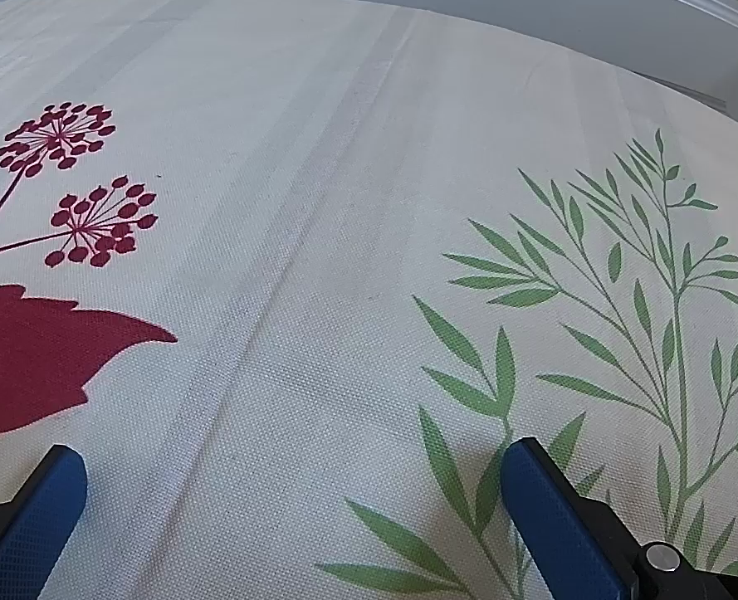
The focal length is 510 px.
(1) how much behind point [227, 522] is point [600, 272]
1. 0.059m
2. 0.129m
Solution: 1
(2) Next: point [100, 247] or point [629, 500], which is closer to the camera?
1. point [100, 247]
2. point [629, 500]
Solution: 2
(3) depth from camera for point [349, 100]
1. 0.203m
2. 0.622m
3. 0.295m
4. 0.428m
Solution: 1
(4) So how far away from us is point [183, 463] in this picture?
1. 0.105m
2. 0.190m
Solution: 1
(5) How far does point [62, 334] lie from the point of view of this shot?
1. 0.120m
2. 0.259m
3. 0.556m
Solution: 1
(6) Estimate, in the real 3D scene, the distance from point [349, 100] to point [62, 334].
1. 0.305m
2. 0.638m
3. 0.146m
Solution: 3
